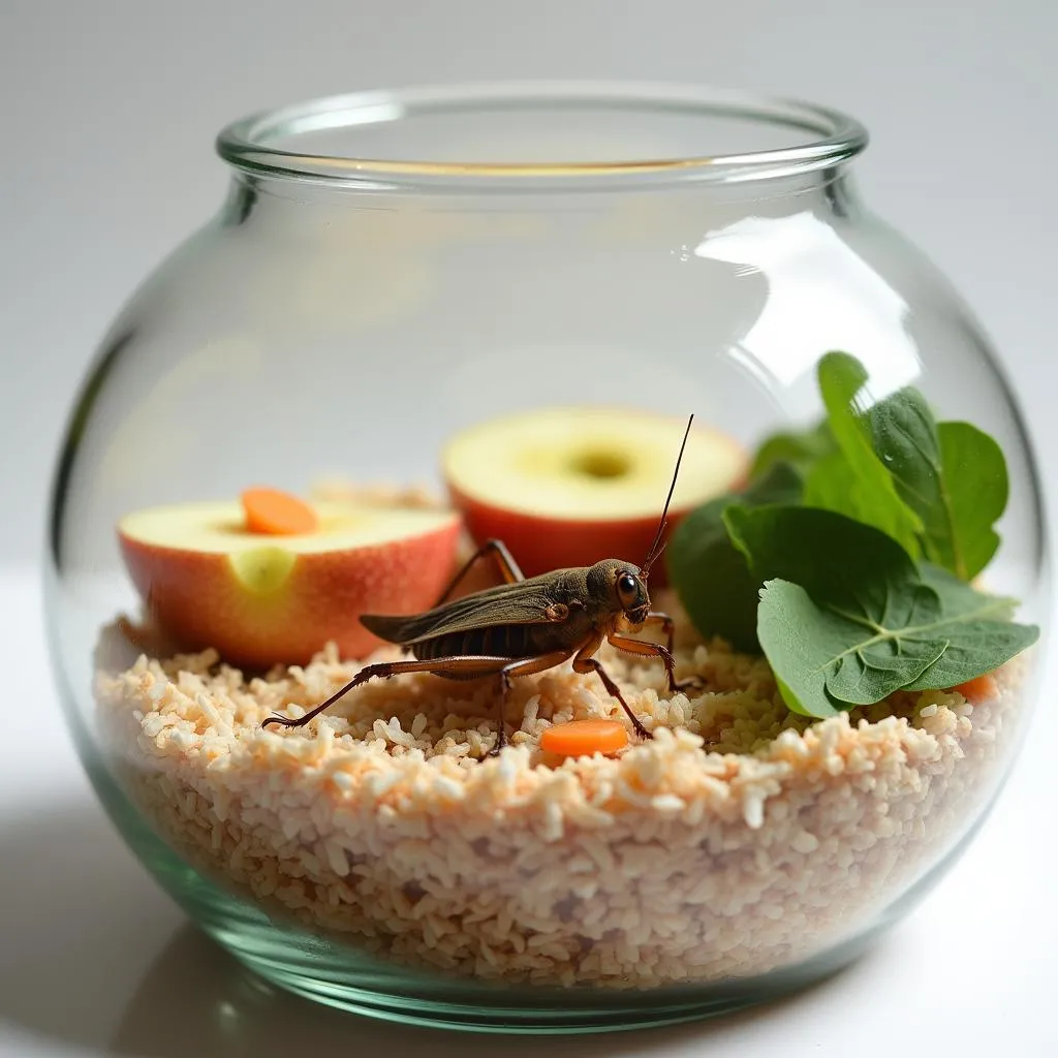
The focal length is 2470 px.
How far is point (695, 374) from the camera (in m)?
0.493
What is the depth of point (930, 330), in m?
0.495
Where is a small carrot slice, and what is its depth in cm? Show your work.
Pixel: (585, 738)
Edge pixels: (539, 741), (627, 735)
Apparent size = sqrt((627 - 539)^2 + (741 - 735)^2) = 88 px
Actual size ≈ 1.5 cm
Distance from the camera = focal length * actual size / apparent size = 2470 * 1.5 / 88 = 42.1 cm
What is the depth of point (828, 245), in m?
0.485
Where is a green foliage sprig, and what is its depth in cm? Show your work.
Pixel: (858, 553)
Edge pixels: (703, 631), (1004, 470)
Apparent size = sqrt((1004 - 703)^2 + (631 - 470)^2) = 341 px
Actual size ≈ 6.6 cm
Distance from the camera = focal length * actual size / apparent size = 2470 * 6.6 / 341 = 47.8 cm
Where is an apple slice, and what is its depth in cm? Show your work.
Pixel: (282, 576)
Edge pixels: (133, 582), (450, 569)
Apparent size = sqrt((450 - 133)^2 + (582 - 569)^2) = 317 px
Actual size ≈ 6.3 cm
Distance from the camera = focal length * actual size / apparent size = 2470 * 6.3 / 317 = 49.1 cm
